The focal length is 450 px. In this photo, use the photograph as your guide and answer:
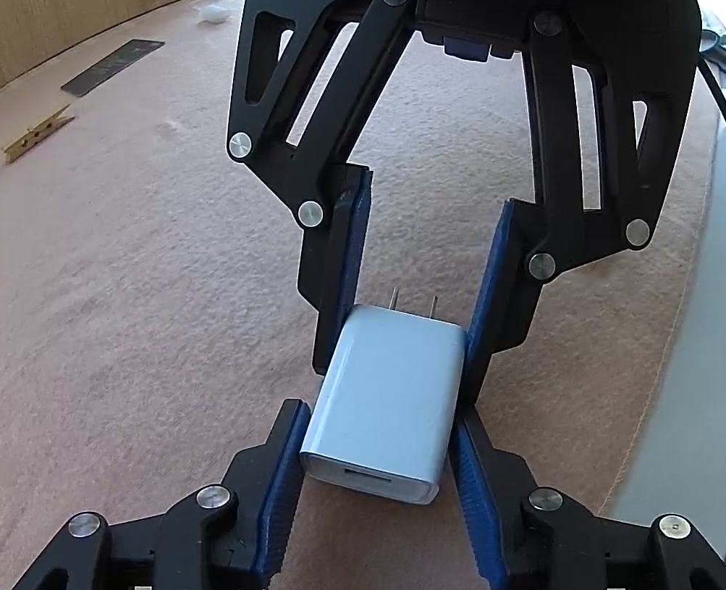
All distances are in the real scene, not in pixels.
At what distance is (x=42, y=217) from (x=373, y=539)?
0.729 feet

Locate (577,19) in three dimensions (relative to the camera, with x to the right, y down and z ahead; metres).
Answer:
(0.045, -0.059, 0.074)

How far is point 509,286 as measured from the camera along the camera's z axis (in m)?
0.099

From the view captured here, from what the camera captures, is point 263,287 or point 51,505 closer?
point 51,505

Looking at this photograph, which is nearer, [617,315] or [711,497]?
[711,497]

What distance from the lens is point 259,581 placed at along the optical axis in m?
0.062

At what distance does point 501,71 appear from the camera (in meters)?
0.288

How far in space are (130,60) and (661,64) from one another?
38.5 cm

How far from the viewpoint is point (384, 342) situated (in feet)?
0.368

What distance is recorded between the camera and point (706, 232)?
0.198 meters

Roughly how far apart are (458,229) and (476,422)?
0.344 ft

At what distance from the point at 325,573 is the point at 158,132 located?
0.794ft

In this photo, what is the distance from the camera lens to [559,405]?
142 millimetres

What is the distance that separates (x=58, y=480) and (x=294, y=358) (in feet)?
0.320

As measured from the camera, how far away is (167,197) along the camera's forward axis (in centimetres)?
20.0

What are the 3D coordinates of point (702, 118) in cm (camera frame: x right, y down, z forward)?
(29.0, -15.2, 28.0)

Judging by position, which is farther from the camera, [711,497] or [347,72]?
[711,497]

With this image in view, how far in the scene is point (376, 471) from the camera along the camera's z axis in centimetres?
9.2

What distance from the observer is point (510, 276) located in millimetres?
99

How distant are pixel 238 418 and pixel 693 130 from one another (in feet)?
1.200

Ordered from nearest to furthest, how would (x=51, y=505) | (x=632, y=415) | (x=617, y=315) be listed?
1. (x=51, y=505)
2. (x=632, y=415)
3. (x=617, y=315)

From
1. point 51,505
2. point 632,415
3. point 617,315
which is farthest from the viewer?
point 617,315

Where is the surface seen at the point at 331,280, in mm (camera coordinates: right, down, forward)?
(-8, -4, 111)
